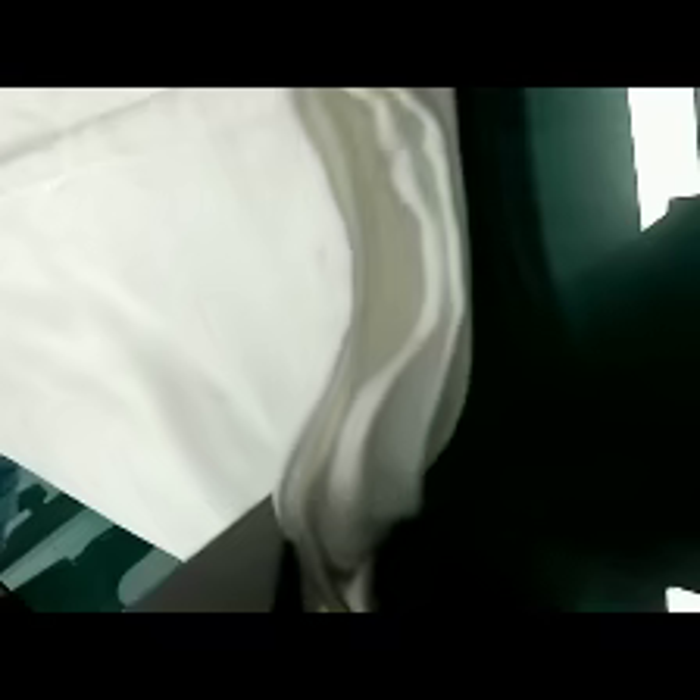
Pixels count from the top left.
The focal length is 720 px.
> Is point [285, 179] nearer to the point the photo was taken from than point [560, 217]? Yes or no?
No
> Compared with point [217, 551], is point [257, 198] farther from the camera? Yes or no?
Yes
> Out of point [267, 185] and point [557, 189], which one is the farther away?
point [267, 185]
